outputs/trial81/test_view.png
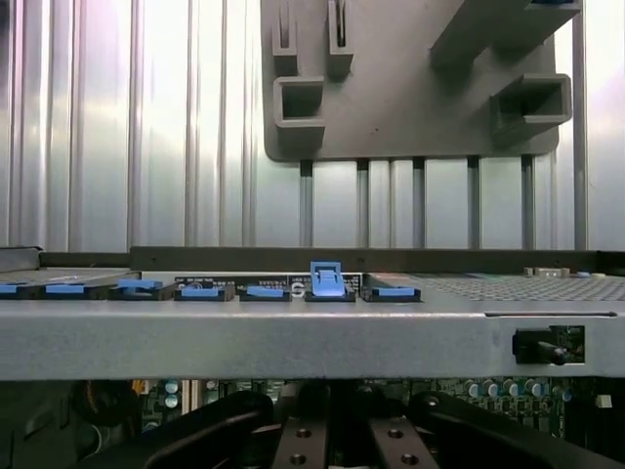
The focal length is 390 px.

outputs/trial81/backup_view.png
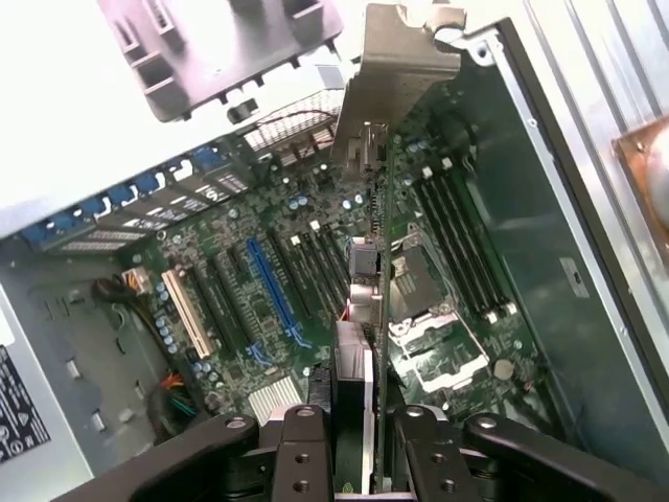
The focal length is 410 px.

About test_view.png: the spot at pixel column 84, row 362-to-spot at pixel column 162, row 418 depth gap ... 146 mm
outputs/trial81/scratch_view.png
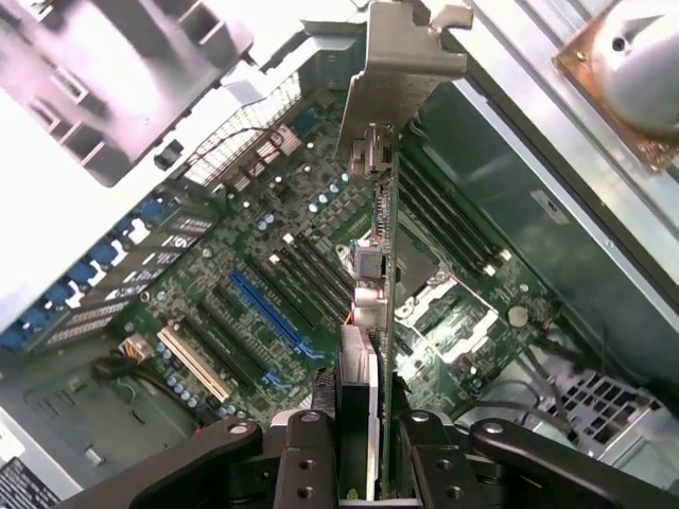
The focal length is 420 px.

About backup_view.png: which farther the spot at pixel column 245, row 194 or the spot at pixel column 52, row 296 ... The spot at pixel column 245, row 194
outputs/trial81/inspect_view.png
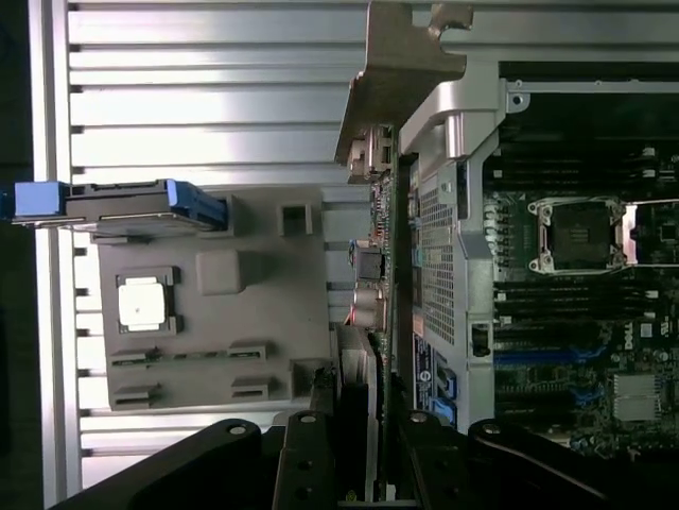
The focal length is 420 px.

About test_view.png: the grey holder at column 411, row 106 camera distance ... 270 mm
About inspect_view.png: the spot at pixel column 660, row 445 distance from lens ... 410 mm
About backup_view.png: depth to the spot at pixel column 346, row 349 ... 131 mm
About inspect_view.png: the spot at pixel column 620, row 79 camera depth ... 253 mm
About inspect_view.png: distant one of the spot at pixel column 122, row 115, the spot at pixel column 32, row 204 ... The spot at pixel column 122, row 115
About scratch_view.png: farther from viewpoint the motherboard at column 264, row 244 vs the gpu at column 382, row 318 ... The motherboard
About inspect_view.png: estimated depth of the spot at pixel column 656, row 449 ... 410 mm
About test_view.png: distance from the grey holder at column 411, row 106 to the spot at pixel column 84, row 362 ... 249 mm
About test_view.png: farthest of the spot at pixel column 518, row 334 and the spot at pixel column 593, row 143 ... The spot at pixel column 593, row 143
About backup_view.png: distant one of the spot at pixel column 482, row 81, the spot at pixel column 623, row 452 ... The spot at pixel column 623, row 452
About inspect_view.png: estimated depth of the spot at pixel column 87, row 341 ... 413 mm
